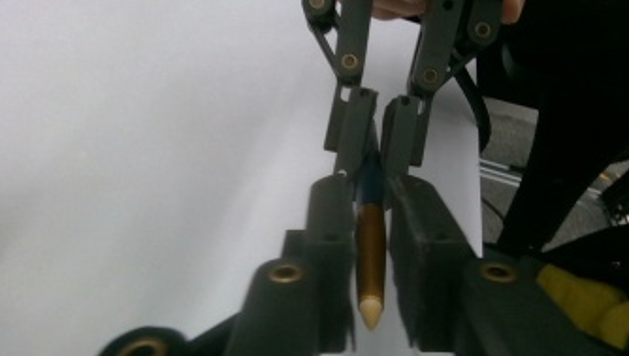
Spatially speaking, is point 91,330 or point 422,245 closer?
point 422,245

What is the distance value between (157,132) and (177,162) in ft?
0.103

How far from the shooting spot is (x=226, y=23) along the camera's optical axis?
0.391 meters

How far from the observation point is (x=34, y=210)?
22.7cm

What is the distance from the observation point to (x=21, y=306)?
19.3 centimetres

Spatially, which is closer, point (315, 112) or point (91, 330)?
point (91, 330)

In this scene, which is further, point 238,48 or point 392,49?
point 392,49

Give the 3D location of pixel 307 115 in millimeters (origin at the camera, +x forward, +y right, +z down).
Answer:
(322, -5, -49)

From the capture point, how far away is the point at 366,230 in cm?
9.7

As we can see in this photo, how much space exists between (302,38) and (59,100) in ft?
0.700

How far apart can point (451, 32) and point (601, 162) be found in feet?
1.187

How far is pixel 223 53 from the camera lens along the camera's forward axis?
1.173 feet

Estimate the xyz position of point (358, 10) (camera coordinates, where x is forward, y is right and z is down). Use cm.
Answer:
(13.1, 1.4, -5.4)

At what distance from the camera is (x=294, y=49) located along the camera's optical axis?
38.1 cm

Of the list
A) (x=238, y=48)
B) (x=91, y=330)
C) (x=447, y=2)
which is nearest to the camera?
(x=447, y=2)

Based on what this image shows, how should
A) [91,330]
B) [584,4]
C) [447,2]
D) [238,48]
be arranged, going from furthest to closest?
[238,48], [584,4], [91,330], [447,2]

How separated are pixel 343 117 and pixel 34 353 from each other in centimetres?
16.9

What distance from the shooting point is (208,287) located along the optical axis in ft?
0.705

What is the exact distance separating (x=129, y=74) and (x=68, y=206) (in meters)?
0.128

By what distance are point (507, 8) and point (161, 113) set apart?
237mm

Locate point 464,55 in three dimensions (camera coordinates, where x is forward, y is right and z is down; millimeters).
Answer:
(135, 50, -41)

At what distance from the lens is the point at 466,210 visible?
284 millimetres

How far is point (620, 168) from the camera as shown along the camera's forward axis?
1.315m
